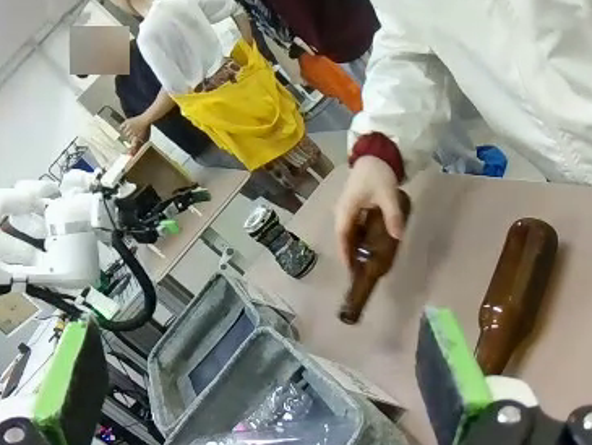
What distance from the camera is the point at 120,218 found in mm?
1031

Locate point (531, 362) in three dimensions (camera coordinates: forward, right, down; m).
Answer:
(0.498, 0.214, 0.129)

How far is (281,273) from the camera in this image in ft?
3.48

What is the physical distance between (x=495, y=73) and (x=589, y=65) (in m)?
0.12

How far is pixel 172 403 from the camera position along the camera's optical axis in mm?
885

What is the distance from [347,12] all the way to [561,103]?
4.982ft

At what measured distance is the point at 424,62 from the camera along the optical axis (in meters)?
0.77

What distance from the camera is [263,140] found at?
248.2cm

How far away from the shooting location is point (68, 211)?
105.5cm

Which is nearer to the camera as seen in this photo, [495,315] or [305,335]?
[495,315]

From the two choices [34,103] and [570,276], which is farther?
[34,103]

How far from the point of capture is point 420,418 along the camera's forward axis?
55.7 cm

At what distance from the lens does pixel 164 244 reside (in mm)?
2432

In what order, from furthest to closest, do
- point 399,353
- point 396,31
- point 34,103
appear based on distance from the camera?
point 34,103, point 396,31, point 399,353

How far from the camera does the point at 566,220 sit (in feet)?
1.91

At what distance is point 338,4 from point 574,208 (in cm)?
154.2

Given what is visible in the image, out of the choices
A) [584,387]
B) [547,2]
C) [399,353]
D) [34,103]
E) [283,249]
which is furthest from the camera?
[34,103]

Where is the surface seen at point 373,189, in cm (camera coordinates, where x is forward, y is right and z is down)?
(68.5, 9.1, -3.8)

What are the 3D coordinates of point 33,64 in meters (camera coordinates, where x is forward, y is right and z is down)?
(5.072, -2.491, -1.486)

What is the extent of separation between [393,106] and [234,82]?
1750mm

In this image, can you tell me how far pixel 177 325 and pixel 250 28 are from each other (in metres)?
1.79

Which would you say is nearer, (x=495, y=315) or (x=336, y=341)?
(x=495, y=315)

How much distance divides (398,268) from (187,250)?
64.89 inches
